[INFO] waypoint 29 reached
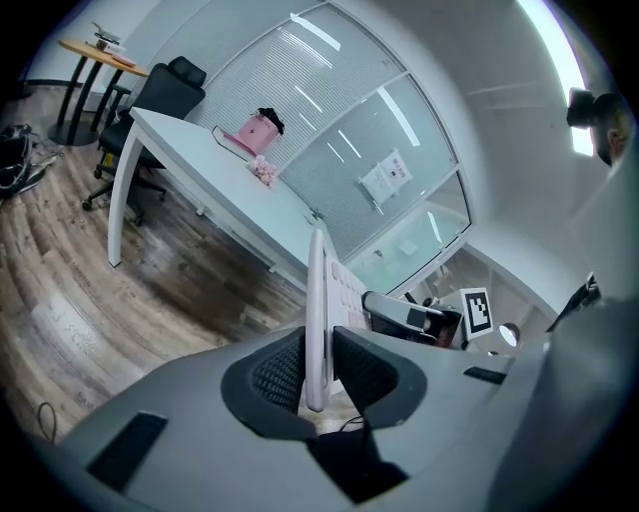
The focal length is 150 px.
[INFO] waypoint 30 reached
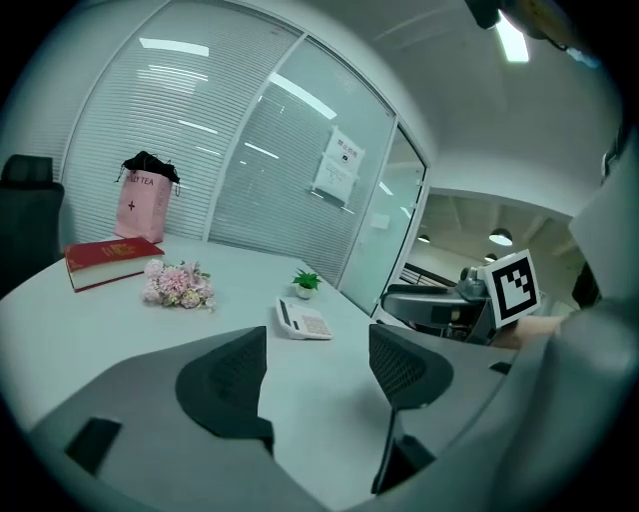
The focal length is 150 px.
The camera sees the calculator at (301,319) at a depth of 14.2 inches.
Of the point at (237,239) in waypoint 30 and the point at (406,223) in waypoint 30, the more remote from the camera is the point at (406,223) in waypoint 30.
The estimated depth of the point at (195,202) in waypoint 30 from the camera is 25.1 inches.
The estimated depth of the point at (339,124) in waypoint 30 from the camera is 36.1 inches.
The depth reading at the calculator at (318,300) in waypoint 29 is 4.0 inches.
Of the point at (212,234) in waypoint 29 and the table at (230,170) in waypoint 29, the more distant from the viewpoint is the point at (212,234) in waypoint 29.
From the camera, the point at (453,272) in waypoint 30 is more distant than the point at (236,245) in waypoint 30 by 98.6 inches.
